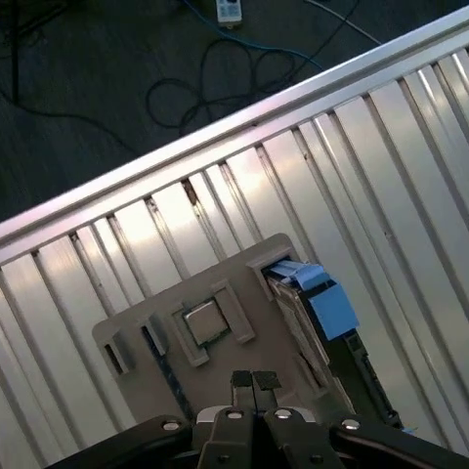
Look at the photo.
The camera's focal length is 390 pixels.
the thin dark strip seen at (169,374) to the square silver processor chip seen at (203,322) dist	56 millimeters.
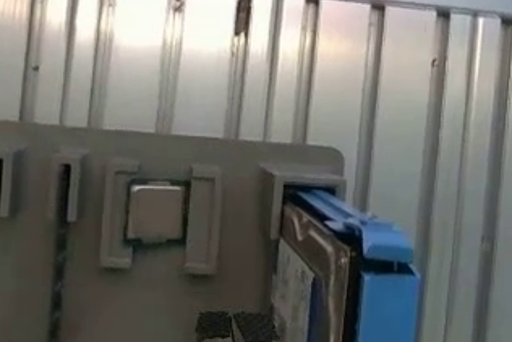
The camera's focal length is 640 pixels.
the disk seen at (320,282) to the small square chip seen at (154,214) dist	129 millimeters.
